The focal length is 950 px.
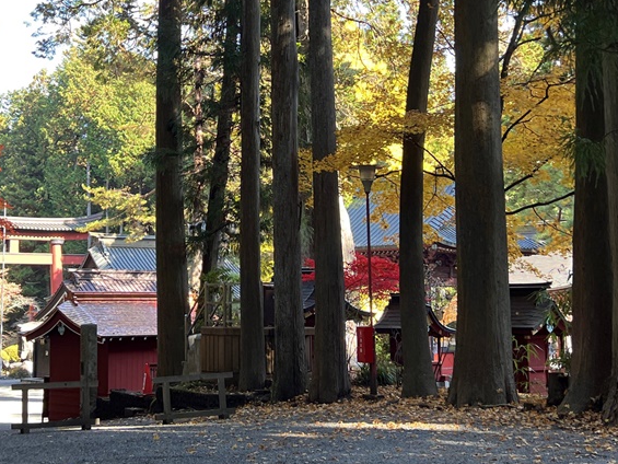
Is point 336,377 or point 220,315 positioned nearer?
point 336,377

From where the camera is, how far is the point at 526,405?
12.7 m

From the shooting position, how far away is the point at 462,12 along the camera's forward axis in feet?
42.2

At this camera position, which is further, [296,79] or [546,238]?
[546,238]

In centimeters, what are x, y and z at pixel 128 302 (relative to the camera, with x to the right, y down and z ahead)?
(-494, 194, 2579)

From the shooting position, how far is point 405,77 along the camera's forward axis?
19665 millimetres

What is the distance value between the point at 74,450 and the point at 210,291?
39.2 feet

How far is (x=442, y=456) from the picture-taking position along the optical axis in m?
8.88

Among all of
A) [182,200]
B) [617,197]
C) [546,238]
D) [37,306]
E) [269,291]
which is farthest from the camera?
[37,306]

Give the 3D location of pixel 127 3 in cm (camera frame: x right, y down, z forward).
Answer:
(-425, -536, 2181)

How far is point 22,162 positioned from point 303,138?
3419cm

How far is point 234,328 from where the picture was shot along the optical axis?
18.5m

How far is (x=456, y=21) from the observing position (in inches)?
512

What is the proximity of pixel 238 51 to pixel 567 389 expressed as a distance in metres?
10.1

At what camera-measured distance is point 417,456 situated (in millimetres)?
8889

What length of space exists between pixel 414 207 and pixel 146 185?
33.4 metres

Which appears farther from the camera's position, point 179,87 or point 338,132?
point 179,87

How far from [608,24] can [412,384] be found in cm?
937

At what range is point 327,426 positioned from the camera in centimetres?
1152

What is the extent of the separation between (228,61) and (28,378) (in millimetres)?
21534

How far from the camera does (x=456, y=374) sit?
504 inches

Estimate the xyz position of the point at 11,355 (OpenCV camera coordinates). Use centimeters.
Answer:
(-1337, 557, 4187)

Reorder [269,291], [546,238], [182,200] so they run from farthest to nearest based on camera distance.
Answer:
[546,238] > [269,291] > [182,200]
